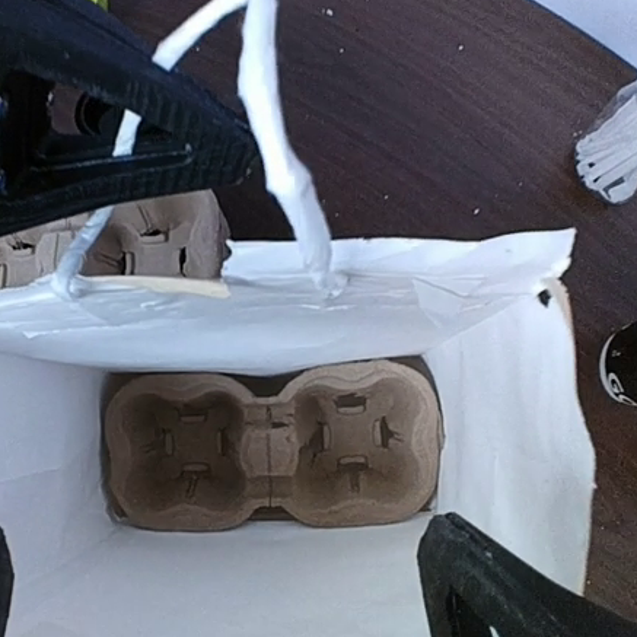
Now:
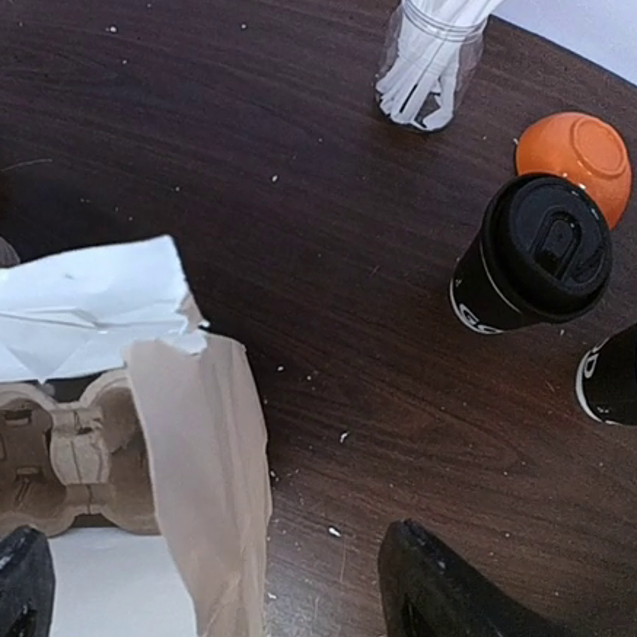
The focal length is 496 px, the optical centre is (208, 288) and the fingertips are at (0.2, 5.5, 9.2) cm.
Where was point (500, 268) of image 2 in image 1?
out of view
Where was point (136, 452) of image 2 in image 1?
[311, 451]
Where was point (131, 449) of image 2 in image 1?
[309, 448]
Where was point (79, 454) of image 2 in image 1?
[273, 446]
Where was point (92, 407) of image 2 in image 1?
[290, 402]
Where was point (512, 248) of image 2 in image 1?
out of view
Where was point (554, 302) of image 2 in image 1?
out of view
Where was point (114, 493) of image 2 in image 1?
[295, 487]
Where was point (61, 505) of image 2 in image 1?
[239, 498]
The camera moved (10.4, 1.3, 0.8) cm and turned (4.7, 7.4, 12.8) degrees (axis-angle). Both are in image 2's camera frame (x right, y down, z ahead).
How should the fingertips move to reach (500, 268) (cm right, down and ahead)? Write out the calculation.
Same point in image 1: out of view, so can't triangulate
Depth by eye ≈ 23.7 cm
Right of the camera ≈ 15.9 cm
Down from the camera ≈ -1.1 cm
Offset = (right, down, depth) - fingertips = (15.9, -1.1, 23.7) - (0.2, 5.5, 9.2) = (15.7, -6.6, 14.5) cm
Between the fingers? no
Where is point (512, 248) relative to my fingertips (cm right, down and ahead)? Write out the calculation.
Same point in image 1: out of view, so can't triangulate
Depth by eye ≈ 22.7 cm
Right of the camera ≈ 16.0 cm
Down from the camera ≈ -2.1 cm
Offset = (right, down, depth) - fingertips = (16.0, -2.1, 22.7) - (0.2, 5.5, 9.2) = (15.8, -7.6, 13.5) cm
Between the fingers? no
